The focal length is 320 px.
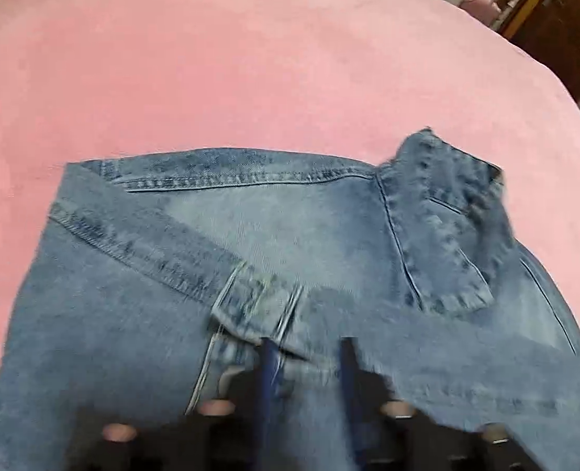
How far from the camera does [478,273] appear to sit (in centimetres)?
23.0

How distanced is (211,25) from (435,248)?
0.377m

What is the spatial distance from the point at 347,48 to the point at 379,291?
341mm

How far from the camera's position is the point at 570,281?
10.92 inches

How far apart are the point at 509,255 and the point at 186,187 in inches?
10.91

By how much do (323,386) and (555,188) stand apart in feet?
1.504

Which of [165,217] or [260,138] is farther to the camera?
[260,138]

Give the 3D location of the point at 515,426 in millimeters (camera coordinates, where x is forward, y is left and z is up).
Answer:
(178, -183, -149)

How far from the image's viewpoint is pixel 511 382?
0.196 metres

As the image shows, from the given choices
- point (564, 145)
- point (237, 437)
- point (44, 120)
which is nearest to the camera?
point (237, 437)

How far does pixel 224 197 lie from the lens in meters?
0.221

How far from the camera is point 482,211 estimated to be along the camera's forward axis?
25.5cm

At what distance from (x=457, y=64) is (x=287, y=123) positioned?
0.415m

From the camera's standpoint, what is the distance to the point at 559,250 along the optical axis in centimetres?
29.7

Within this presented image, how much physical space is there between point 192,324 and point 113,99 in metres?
0.231

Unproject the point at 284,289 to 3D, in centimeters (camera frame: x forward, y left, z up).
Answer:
(19.4, 0.3, -3.2)

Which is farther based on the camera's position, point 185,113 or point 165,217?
point 185,113

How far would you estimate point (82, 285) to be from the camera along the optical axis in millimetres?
164

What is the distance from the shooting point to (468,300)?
0.716ft

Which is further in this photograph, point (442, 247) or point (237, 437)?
point (442, 247)

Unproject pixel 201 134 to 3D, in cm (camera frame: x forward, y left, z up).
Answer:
(25.0, 7.3, 8.4)

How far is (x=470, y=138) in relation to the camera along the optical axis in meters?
0.344

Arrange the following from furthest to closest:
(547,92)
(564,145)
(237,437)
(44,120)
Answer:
(547,92) > (564,145) > (44,120) > (237,437)
